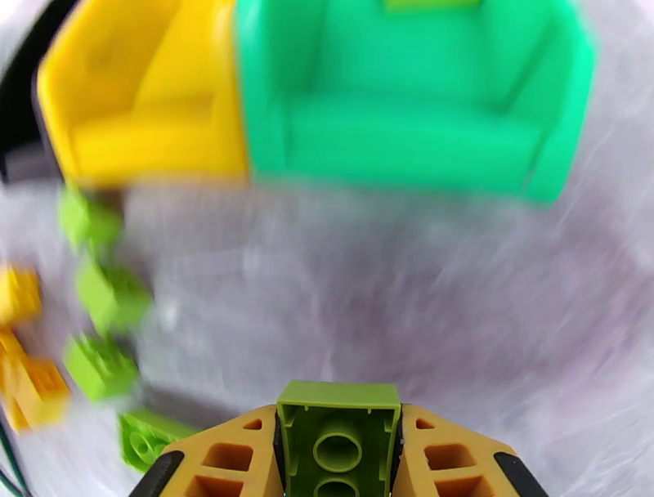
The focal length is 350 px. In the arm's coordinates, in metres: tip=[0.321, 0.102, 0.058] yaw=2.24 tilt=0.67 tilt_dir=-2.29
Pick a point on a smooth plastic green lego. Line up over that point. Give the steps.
Smooth plastic green lego: at (339, 427)
Going straight down, the gripper lands at: (343, 422)
Error right in the image ~ 0.000 m
Error up in the image ~ 0.004 m
Image right, in the arm's axes = (cos(yaw), sin(yaw)) = (cos(2.24), sin(2.24)) = (-0.620, 0.784)
Image up, in the arm's axes = (-sin(yaw), cos(yaw)) = (-0.784, -0.620)
Move = error right * image right + error up * image up = 0.000 * (-0.620, 0.784) + 0.004 * (-0.784, -0.620) = (-0.003, -0.002) m
Target = tip + move = (0.321, 0.102) + (-0.003, -0.002) = (0.318, 0.100) m
Length of the move = sqrt((-0.003)**2 + (-0.002)**2) = 0.004 m
Lined up before moving (within 0.02 m)? 0.004 < 0.02, so yes
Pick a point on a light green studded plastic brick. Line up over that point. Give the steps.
Light green studded plastic brick: at (91, 226)
Going straight down, the gripper lands at: (343, 422)
Error right in the image ~ -0.133 m
Error up in the image ~ 0.070 m
Image right, in the arm's axes = (cos(yaw), sin(yaw)) = (cos(2.24), sin(2.24)) = (-0.620, 0.784)
Image up, in the arm's axes = (-sin(yaw), cos(yaw)) = (-0.784, -0.620)
Move = error right * image right + error up * image up = -0.133 * (-0.620, 0.784) + 0.070 * (-0.784, -0.620) = (0.028, -0.148) m
Target = tip + move = (0.321, 0.102) + (0.028, -0.148) = (0.349, -0.046) m
Length of the move = sqrt(0.028**2 + (-0.148)**2) = 0.151 m
Lined up before moving (within 0.02 m)? 0.151 >= 0.02, so no
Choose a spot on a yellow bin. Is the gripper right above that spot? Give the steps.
Yellow bin: at (137, 90)
Going straight down, the gripper lands at: (343, 422)
Error right in the image ~ -0.138 m
Error up in the image ~ 0.167 m
Image right, in the arm's axes = (cos(yaw), sin(yaw)) = (cos(2.24), sin(2.24)) = (-0.620, 0.784)
Image up, in the arm's axes = (-sin(yaw), cos(yaw)) = (-0.784, -0.620)
Move = error right * image right + error up * image up = -0.138 * (-0.620, 0.784) + 0.167 * (-0.784, -0.620) = (-0.045, -0.212) m
Target = tip + move = (0.321, 0.102) + (-0.045, -0.212) = (0.276, -0.110) m
Length of the move = sqrt((-0.045)**2 + (-0.212)**2) = 0.217 m
Lined up (within 0.02 m)? 0.217 >= 0.02, so no
